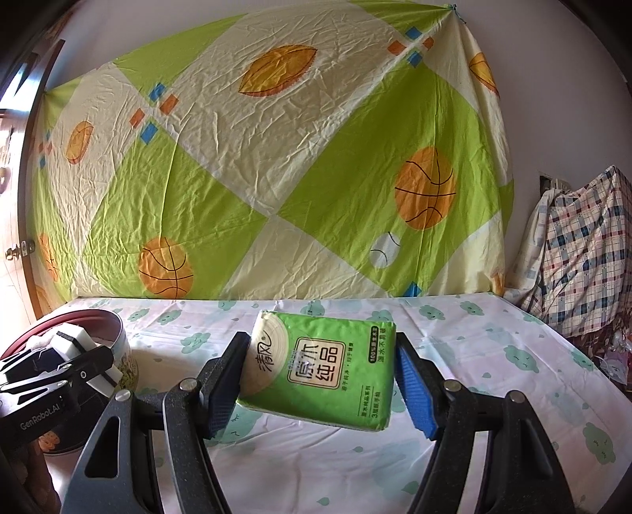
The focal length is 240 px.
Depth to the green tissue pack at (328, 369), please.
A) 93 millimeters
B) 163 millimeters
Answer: A)
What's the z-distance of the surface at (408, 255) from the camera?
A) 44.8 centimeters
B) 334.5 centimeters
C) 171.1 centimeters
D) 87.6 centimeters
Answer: A)
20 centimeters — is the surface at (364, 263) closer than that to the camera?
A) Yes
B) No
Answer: B)
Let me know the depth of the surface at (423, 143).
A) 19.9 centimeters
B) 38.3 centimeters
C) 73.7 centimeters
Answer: B)
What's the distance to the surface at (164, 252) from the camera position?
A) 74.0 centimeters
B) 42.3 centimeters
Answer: B)
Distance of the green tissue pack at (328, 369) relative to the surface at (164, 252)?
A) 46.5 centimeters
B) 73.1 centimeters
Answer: A)
